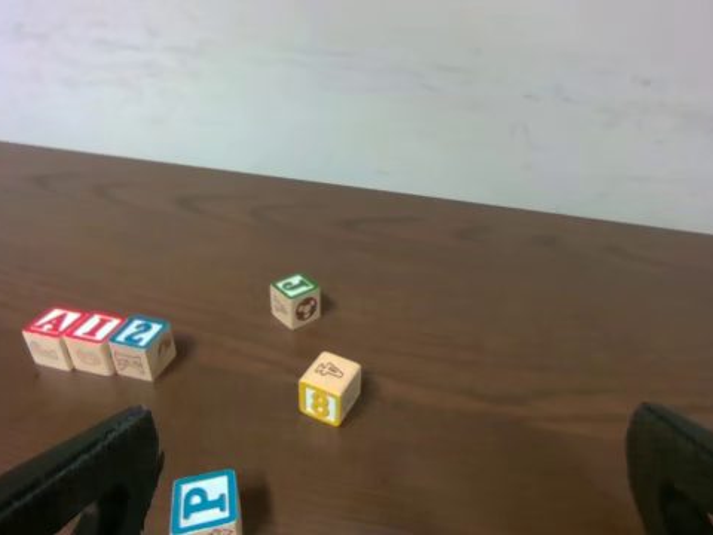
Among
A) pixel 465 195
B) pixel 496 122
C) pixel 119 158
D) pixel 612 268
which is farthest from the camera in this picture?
pixel 119 158

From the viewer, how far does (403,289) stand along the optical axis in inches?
17.58

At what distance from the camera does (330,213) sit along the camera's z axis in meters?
0.574

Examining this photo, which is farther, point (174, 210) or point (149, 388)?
point (174, 210)

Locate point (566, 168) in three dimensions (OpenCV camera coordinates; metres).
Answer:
(0.261, -0.122, 0.581)

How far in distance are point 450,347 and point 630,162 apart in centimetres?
36.5

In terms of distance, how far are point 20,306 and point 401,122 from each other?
17.47 inches

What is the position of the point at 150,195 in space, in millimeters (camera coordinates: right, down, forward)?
(-246, -87, 593)

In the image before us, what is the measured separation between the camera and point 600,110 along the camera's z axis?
54.2cm

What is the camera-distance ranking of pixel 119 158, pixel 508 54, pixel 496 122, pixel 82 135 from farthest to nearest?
pixel 82 135, pixel 119 158, pixel 496 122, pixel 508 54

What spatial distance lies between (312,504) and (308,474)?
0.019 meters

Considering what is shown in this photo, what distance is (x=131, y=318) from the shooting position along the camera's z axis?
34.9cm

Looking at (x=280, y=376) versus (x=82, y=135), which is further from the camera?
(x=82, y=135)

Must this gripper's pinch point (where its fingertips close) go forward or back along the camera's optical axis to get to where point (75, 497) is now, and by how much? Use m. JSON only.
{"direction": "back", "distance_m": 0.019}

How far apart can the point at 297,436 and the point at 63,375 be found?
17.3 cm

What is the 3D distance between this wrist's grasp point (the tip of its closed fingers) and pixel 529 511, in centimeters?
22.0

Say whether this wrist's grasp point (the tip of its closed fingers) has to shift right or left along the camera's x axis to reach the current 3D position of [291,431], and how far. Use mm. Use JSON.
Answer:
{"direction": "left", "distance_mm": 46}

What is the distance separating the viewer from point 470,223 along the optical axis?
566mm

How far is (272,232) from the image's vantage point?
1.725 feet

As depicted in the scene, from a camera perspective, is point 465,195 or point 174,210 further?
point 465,195

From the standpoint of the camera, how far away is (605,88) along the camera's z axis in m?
0.530

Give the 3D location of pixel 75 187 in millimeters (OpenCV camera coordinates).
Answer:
(-341, -97, 605)

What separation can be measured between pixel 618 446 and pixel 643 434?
26.2cm

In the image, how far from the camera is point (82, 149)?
75.1cm

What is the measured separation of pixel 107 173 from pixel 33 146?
16.7 centimetres

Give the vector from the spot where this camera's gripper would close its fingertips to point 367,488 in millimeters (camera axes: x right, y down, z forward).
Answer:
(1, 92, 182)

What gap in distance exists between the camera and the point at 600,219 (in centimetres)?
59.3
